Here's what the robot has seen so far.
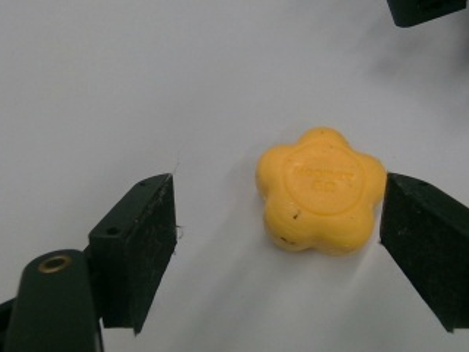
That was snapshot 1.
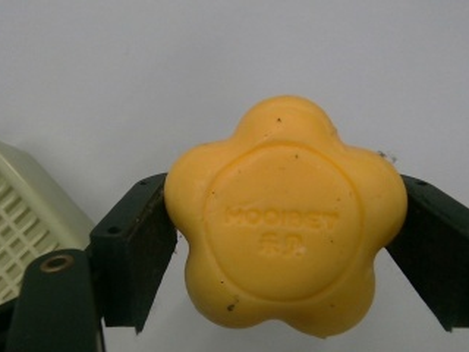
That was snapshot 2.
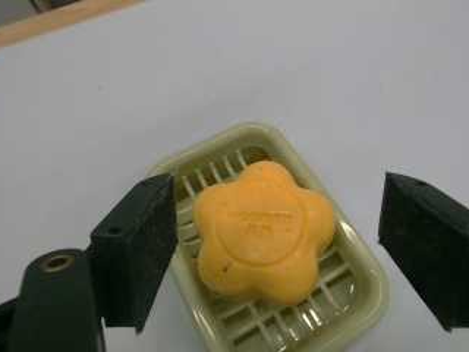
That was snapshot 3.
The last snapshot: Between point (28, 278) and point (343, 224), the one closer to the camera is point (28, 278).
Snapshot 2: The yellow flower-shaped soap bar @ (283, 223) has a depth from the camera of seven centimetres.
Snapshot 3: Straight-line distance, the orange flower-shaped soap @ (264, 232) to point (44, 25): thirty-two centimetres.
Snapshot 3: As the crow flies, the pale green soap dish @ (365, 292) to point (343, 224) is three centimetres.
